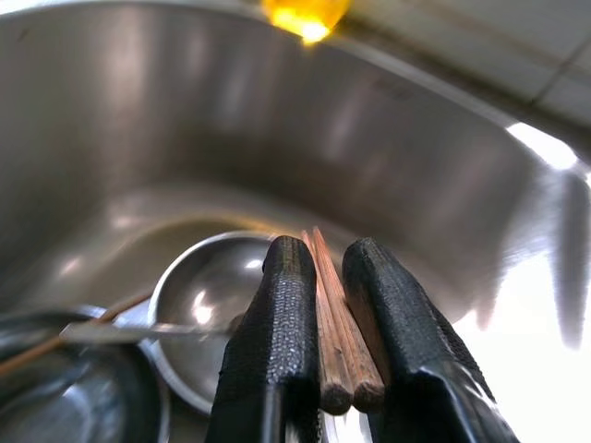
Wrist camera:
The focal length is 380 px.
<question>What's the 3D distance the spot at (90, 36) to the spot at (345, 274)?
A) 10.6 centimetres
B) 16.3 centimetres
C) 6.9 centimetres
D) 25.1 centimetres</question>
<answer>D) 25.1 centimetres</answer>
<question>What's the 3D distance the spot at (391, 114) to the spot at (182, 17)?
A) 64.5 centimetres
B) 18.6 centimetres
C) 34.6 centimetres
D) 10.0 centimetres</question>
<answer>B) 18.6 centimetres</answer>
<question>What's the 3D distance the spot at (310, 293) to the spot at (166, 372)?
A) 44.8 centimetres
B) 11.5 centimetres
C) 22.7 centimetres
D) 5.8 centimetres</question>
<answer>C) 22.7 centimetres</answer>
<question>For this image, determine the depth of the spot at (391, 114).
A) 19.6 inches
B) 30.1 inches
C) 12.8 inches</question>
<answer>C) 12.8 inches</answer>
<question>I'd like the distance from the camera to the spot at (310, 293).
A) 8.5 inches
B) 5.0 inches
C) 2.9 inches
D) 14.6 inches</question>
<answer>C) 2.9 inches</answer>
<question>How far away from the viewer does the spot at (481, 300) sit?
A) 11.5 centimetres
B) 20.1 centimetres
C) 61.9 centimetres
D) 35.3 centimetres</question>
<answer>D) 35.3 centimetres</answer>
